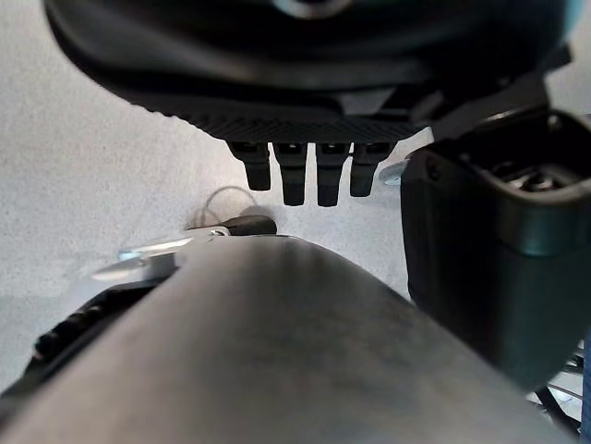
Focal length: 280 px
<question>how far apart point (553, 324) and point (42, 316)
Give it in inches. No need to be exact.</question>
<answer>Approx. 30 in</answer>
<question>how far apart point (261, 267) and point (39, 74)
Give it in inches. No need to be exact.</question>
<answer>Approx. 28 in</answer>
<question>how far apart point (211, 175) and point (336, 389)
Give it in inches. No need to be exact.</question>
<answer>Approx. 23 in</answer>
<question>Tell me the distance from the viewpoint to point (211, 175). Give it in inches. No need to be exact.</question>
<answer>Approx. 23 in</answer>
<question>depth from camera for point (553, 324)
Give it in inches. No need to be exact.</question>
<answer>Approx. 2 in</answer>
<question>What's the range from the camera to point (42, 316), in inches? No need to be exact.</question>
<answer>Approx. 21 in</answer>
